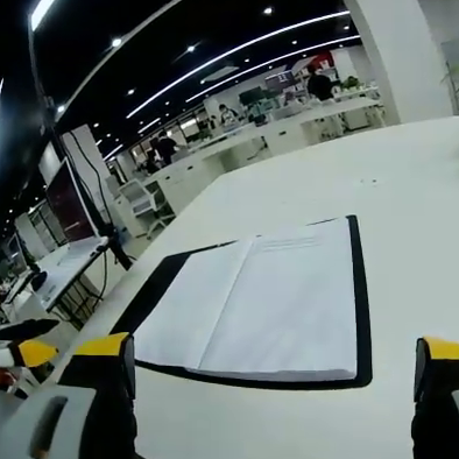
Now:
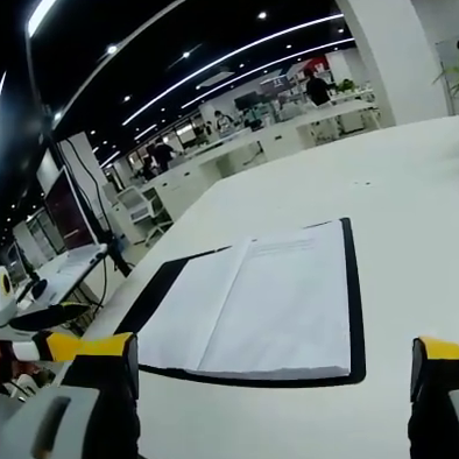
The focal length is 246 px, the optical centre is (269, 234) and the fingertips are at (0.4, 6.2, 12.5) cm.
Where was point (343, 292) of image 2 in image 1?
[349, 292]
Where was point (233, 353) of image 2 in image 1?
[235, 353]
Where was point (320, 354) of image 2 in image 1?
[326, 356]
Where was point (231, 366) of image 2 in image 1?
[233, 366]
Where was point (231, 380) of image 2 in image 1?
[233, 380]
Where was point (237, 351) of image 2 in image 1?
[239, 350]
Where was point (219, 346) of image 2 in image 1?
[221, 345]
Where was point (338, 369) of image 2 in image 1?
[344, 372]
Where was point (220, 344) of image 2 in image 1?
[222, 343]
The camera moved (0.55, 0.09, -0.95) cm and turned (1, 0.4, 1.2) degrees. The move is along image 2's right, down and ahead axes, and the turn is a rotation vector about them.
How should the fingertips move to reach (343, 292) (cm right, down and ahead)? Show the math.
In image 1: (349, 292)
Lens distortion: small
Corrected for the turn = (349, 292) rotated by (-1, -0.4, -1.2) degrees = (349, 295)
Disparity in x = 349 − 343 = 6 px, too small to triangulate
Depth ≈ 29.6 cm
Right of the camera ≈ 9.3 cm
Down from the camera ≈ 7.4 cm
From the fingertips = (right, down, depth) − fingertips = (9.3, 7.4, 29.6) − (0.4, 6.2, 12.5) = (8.9, 1.2, 17.1) cm
Would the fingertips close on that exact spot? no
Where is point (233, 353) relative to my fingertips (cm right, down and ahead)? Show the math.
In image 1: (235, 353)
Lens distortion: too large to triangulate
Depth ≈ 27.6 cm
Right of the camera ≈ -4.4 cm
Down from the camera ≈ 14.6 cm
From the fingertips = (right, down, depth) − fingertips = (-4.4, 14.6, 27.6) − (0.4, 6.2, 12.5) = (-4.8, 8.4, 15.1) cm
Would the fingertips close on that exact spot? no
